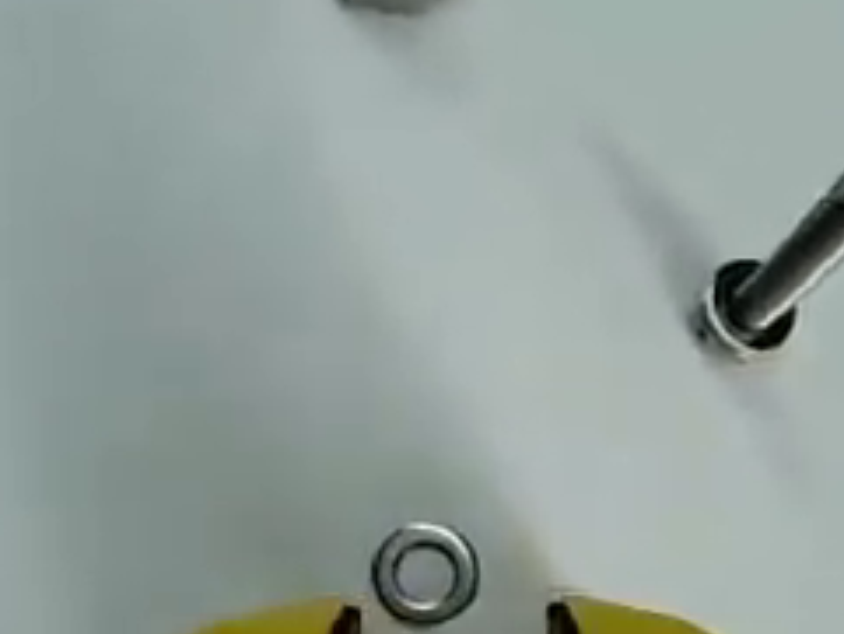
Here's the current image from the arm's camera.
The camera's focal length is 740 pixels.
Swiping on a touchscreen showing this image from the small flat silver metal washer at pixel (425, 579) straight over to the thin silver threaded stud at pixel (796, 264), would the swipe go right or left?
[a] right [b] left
[a] right
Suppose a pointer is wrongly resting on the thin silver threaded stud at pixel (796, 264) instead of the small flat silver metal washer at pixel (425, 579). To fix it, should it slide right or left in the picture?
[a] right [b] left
[b] left
